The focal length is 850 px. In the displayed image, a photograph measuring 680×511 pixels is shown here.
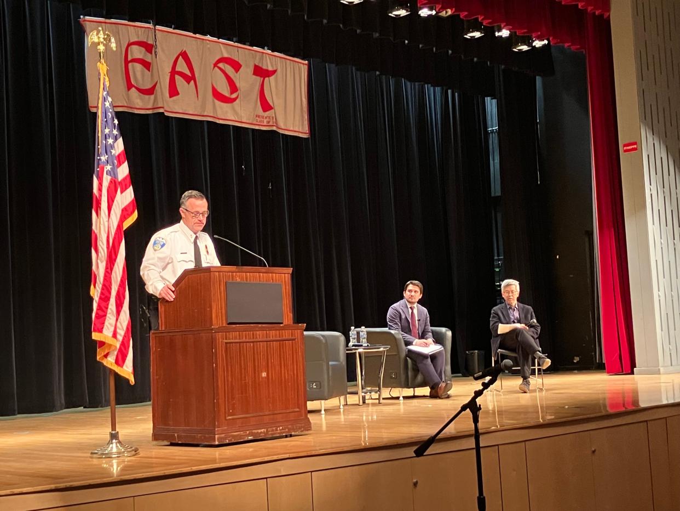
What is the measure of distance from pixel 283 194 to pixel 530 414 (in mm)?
5063

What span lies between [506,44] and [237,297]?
22.7ft

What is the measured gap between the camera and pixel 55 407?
7.54 metres

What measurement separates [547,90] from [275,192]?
4329 mm

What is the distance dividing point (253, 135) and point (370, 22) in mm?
1860

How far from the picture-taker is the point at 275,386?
4293 millimetres

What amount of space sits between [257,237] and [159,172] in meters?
1.35

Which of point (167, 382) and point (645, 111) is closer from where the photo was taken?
point (167, 382)

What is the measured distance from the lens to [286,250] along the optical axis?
9398 mm

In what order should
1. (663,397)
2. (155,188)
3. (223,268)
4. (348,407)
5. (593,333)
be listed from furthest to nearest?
1. (593,333)
2. (155,188)
3. (348,407)
4. (663,397)
5. (223,268)

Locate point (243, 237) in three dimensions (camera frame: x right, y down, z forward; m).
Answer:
(-1.05, -0.20, 9.16)

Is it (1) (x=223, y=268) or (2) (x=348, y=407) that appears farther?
(2) (x=348, y=407)

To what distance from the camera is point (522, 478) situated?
13.9ft

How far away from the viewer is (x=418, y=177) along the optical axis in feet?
35.9

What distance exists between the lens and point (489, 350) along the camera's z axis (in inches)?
442

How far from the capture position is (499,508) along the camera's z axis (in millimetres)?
4090

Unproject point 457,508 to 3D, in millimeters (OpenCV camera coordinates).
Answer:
(553, 1184, 3963)

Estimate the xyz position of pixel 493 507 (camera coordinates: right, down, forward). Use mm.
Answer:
(738, 1212, 4066)

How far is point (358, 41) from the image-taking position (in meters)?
9.45

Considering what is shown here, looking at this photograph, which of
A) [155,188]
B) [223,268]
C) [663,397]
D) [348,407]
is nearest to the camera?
[223,268]

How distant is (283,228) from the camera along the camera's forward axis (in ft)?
30.9

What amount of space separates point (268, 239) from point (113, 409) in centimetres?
539
